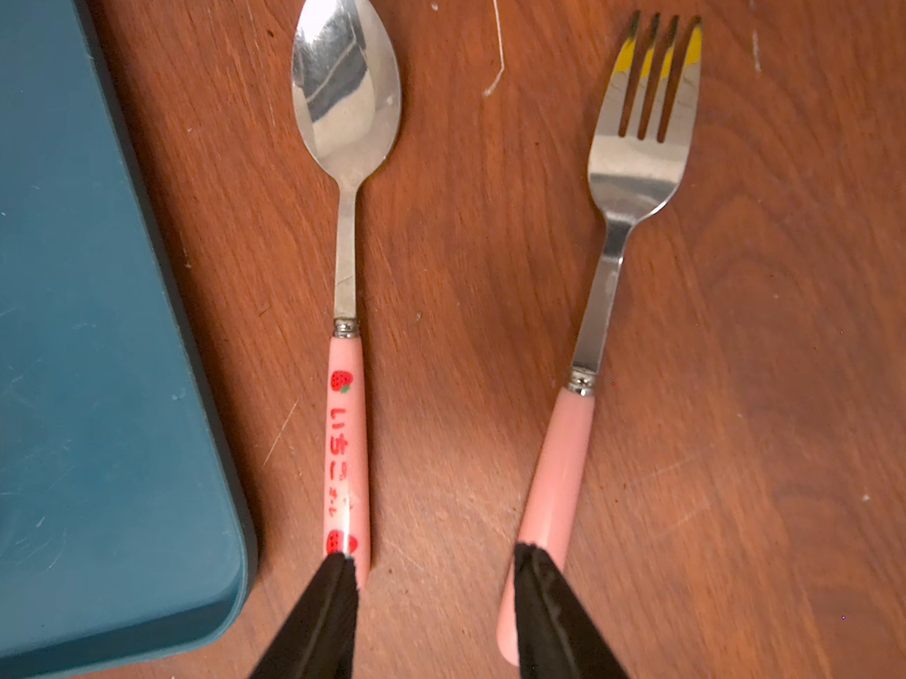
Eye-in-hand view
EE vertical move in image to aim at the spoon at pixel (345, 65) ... Up.
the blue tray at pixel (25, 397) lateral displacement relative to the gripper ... 0.161 metres left.
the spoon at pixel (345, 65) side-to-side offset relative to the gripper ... 0.028 metres left.
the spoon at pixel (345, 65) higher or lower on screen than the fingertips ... Higher.
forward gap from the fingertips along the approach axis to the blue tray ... 0.082 metres.
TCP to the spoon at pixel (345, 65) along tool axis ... 0.085 metres.
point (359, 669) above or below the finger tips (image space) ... Below.
